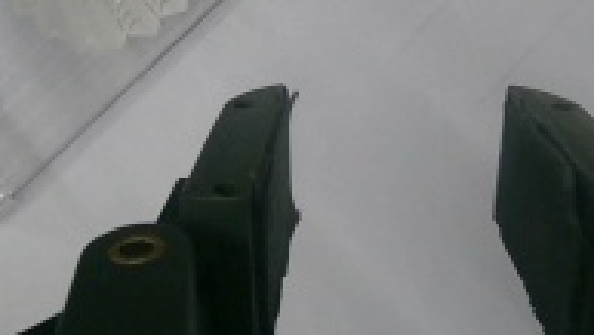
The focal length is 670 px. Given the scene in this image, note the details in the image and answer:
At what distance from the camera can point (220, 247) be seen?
0.077 m

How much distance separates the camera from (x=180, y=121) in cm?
21.4

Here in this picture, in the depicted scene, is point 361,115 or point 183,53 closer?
point 361,115

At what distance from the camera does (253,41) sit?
0.709 ft

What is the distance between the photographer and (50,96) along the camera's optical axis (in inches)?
9.02

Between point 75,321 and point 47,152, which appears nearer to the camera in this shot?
point 75,321

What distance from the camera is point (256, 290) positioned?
80 mm

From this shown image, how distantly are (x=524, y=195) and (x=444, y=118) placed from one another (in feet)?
0.326

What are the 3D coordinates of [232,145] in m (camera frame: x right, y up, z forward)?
(-0.008, 0.003, 0.090)

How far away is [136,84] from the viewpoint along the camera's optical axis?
0.732 ft

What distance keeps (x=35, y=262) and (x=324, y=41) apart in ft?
0.367

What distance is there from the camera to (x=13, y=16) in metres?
0.245

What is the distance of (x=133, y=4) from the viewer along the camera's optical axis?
23.1 cm

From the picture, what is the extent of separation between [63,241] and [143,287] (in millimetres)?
154

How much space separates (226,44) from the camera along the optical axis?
0.219 metres

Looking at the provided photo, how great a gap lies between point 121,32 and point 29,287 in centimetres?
8.7

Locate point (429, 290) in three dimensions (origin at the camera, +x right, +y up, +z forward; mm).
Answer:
(35, -32, 177)

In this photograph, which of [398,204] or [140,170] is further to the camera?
[140,170]

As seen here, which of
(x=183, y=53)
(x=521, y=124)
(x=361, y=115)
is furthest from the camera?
(x=183, y=53)

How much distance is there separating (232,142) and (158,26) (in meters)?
0.148

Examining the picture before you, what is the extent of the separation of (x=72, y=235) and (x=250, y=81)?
7.2cm

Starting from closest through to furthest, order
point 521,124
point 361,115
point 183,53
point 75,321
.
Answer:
1. point 75,321
2. point 521,124
3. point 361,115
4. point 183,53

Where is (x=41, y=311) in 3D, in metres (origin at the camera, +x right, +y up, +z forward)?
(-0.075, -0.042, 0.206)
